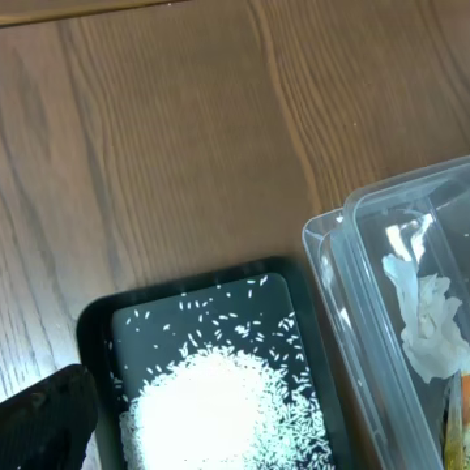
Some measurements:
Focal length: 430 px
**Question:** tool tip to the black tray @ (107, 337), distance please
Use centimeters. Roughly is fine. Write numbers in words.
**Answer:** Thirty-one centimetres

